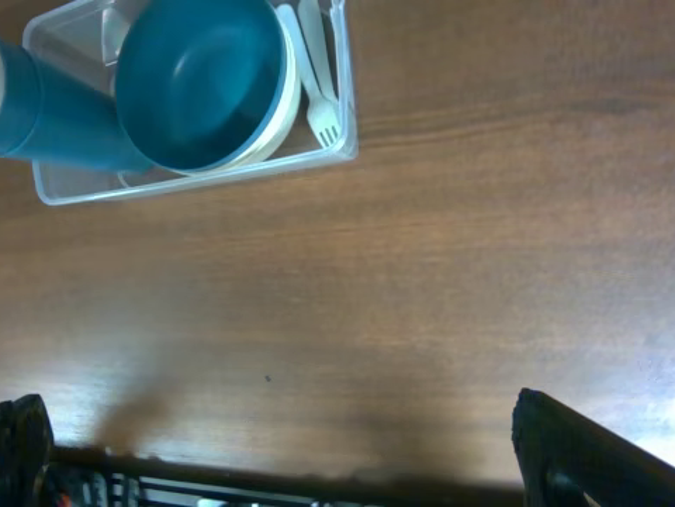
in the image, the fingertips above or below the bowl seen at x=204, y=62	below
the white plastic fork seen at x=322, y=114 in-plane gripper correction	right: 4.5cm, up: 1.2cm
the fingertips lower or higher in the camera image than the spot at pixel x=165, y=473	higher
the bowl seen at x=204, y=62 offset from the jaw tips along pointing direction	41.5cm
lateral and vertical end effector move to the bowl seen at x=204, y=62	left: 6.8cm, up: 5.5cm
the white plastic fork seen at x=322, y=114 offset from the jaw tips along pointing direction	36.0cm
